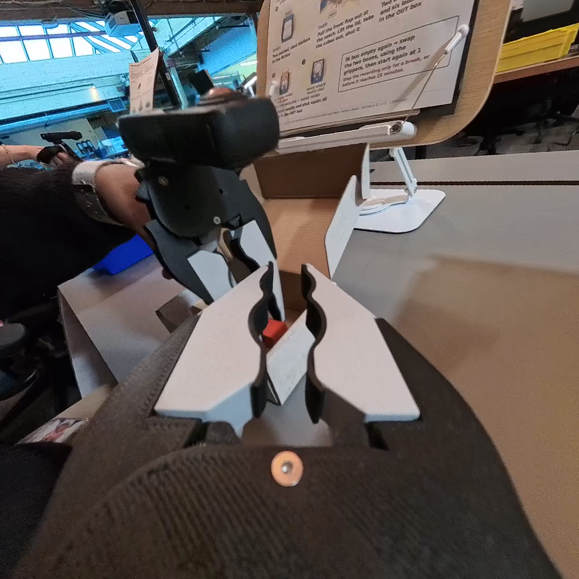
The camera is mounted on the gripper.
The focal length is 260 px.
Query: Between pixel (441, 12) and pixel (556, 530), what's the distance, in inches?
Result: I get 16.2 inches.
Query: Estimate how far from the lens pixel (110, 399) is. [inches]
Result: It's 2.6 inches away.
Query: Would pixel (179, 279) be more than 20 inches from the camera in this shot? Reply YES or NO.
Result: NO
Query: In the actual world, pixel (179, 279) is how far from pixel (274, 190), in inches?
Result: Straight line: 7.9 inches.
